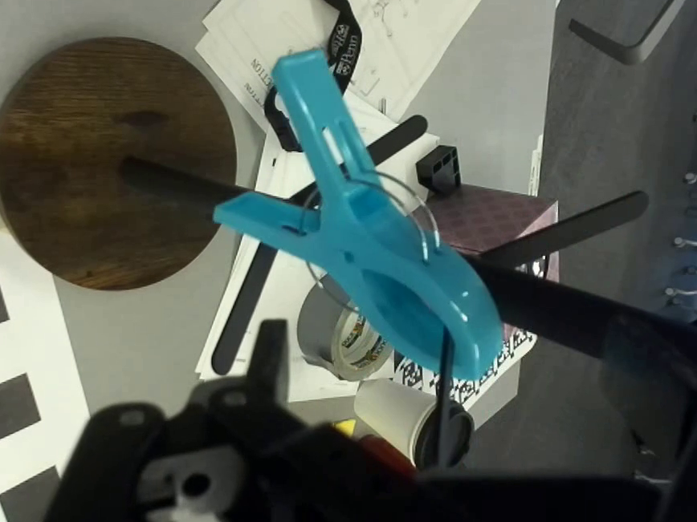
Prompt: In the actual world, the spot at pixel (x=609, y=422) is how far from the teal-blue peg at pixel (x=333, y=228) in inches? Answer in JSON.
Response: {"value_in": 172.2}

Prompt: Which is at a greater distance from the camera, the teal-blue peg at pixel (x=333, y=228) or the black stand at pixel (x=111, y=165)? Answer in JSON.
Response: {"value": "black stand"}

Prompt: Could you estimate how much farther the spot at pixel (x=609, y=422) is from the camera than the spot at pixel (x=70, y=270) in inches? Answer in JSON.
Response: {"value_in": 144.3}

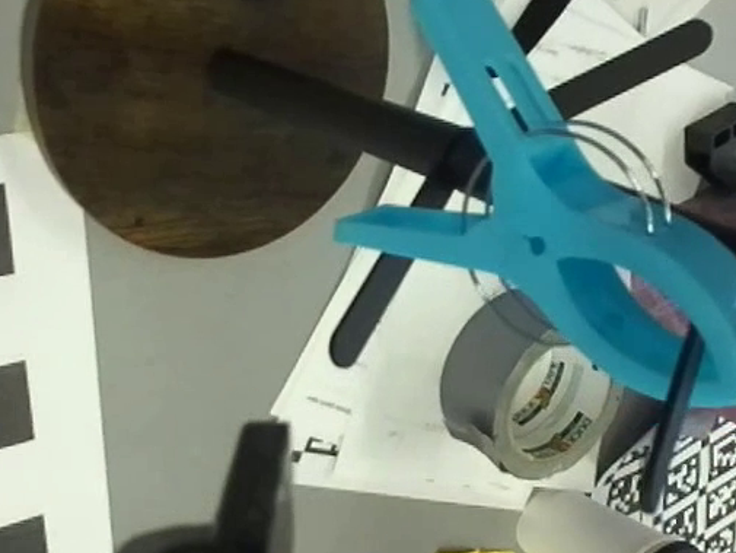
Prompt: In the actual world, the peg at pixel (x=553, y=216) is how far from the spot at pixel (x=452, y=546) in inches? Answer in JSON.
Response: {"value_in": 18.0}

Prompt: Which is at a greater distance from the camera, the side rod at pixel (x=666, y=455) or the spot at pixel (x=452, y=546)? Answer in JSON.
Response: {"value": "spot at pixel (x=452, y=546)"}

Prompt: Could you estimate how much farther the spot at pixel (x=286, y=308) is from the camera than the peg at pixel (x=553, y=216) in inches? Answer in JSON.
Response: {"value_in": 11.3}

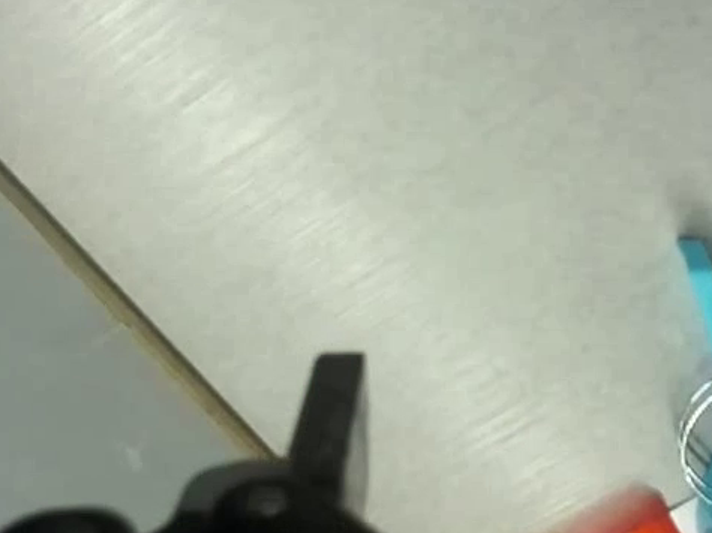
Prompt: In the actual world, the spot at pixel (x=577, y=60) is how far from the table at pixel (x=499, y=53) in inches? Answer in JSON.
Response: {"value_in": 0.8}

